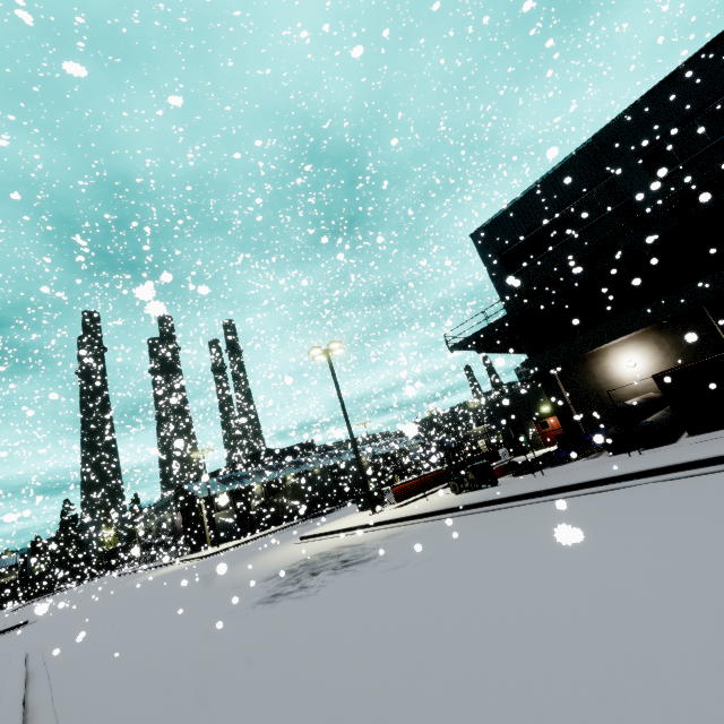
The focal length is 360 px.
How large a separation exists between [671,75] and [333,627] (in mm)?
25872

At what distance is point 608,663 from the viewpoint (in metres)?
3.12

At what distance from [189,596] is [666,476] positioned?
16183 mm

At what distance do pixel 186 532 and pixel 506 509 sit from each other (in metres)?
44.0

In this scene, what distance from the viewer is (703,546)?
4.68 meters

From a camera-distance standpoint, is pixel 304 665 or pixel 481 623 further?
pixel 304 665

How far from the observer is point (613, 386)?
62.4 feet

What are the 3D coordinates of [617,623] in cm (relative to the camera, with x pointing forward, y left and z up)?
(364, -257, -264)

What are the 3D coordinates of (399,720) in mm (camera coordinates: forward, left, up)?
(3279, -343, -3243)

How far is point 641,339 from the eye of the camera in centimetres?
1811

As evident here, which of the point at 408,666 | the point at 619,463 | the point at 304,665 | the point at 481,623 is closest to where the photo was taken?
the point at 408,666

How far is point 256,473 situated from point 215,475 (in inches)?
204

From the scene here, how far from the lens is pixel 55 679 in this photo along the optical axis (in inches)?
332

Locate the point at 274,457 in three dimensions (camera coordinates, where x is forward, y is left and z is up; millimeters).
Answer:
(53906, 13055, -14235)

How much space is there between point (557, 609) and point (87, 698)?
8.15 metres

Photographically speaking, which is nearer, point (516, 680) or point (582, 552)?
point (516, 680)

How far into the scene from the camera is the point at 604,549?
221 inches

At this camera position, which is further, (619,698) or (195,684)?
(195,684)

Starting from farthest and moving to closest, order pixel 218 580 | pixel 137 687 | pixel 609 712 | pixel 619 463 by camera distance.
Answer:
1. pixel 218 580
2. pixel 619 463
3. pixel 137 687
4. pixel 609 712

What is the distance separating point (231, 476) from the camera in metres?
47.6

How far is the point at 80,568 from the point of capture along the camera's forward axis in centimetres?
7862

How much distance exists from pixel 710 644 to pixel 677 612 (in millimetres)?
588

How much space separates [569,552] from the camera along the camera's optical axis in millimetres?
5953
